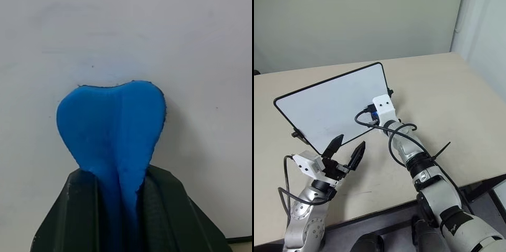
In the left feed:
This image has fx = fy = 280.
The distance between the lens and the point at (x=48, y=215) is 2.7 inches.
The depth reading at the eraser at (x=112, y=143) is 3.4 inches.
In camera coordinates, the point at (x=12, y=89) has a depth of 3.7 inches.
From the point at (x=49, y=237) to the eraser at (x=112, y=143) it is 1.3 inches.
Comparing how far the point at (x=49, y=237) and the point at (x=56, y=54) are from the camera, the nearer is the point at (x=49, y=237).
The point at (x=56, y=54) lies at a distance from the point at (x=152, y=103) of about 1.4 inches.
